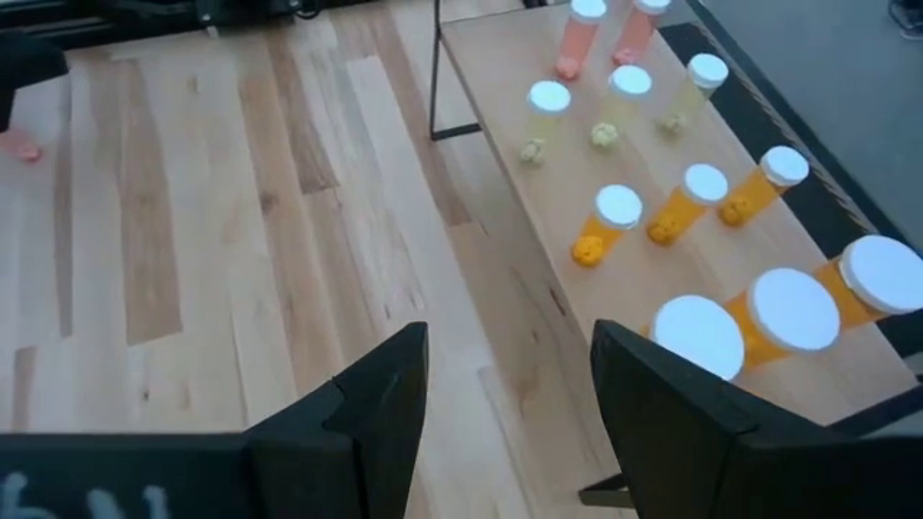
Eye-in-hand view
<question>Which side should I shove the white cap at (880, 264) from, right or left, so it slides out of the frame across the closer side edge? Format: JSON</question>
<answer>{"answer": "left"}</answer>
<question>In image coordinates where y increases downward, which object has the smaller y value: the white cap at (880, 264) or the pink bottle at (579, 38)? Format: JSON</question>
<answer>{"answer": "the pink bottle"}</answer>
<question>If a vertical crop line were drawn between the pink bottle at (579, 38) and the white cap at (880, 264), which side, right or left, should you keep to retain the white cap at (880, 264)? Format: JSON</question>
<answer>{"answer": "right"}</answer>
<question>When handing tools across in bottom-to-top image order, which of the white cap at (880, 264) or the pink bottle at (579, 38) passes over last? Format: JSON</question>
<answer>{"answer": "the pink bottle"}</answer>
